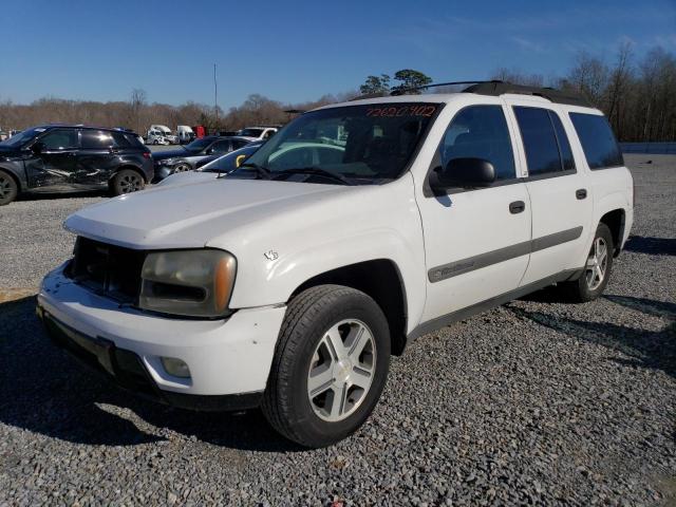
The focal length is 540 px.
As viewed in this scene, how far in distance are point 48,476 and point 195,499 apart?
716 mm

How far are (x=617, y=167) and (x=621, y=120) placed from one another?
76.2 meters

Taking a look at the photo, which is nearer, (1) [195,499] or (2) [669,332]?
(1) [195,499]

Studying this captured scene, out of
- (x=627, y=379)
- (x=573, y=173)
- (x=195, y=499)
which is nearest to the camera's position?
(x=195, y=499)

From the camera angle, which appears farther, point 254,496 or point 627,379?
point 627,379

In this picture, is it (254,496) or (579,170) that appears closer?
(254,496)

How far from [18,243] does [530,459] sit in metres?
7.19

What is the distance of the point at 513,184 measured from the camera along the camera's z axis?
144 inches

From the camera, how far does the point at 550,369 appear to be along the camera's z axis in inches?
142

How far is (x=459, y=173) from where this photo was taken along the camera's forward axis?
119 inches

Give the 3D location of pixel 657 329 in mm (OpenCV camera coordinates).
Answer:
(2559, 605, 4363)

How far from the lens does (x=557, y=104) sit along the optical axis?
4.42 meters

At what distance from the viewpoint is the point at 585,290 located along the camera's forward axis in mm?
4852

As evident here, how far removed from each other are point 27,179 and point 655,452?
12074 mm

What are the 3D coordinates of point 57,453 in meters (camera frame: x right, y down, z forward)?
(-1.36, 0.97, 2.63)

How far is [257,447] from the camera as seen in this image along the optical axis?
106 inches

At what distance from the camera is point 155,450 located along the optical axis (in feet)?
8.79

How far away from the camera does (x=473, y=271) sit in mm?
3338

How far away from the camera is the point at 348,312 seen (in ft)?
8.50

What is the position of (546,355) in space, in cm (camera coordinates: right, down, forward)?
(147, 72, 383)

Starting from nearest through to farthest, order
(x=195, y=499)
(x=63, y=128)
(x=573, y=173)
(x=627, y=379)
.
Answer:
(x=195, y=499) → (x=627, y=379) → (x=573, y=173) → (x=63, y=128)

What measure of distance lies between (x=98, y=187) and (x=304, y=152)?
394 inches

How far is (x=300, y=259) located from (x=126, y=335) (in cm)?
81
